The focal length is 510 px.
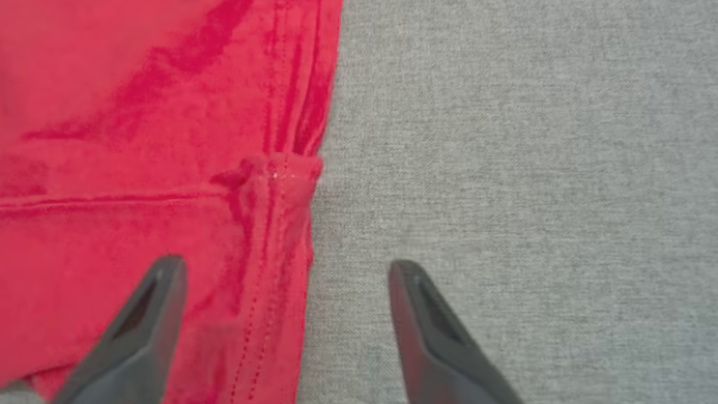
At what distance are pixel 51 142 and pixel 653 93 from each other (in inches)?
8.46

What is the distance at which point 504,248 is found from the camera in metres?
0.172

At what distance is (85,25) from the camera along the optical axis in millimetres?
194

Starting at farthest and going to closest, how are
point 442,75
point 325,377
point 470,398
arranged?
point 442,75, point 325,377, point 470,398

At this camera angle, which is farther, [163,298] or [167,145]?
[167,145]

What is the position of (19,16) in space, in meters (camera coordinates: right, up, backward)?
(-0.142, 0.079, -0.195)

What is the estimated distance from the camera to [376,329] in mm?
160

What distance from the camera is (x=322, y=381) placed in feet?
0.503

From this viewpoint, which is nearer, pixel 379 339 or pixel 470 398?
pixel 470 398

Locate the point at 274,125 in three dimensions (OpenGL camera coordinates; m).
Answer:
(-0.029, 0.026, -0.174)

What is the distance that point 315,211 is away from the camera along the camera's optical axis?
17.3 centimetres

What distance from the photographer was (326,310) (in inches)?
6.33

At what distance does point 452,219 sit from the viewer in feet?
0.572

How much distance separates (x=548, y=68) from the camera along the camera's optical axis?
199 millimetres

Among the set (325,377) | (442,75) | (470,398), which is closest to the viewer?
(470,398)

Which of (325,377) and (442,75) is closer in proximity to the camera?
(325,377)

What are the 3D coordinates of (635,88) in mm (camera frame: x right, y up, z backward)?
(95, 39, -198)

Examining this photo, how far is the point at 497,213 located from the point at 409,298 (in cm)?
8.7

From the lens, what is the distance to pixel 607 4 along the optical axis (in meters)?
0.213

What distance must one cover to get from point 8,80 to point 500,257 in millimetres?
194

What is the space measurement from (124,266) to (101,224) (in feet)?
0.060

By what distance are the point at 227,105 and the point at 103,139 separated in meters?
0.047

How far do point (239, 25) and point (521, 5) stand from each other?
108 millimetres
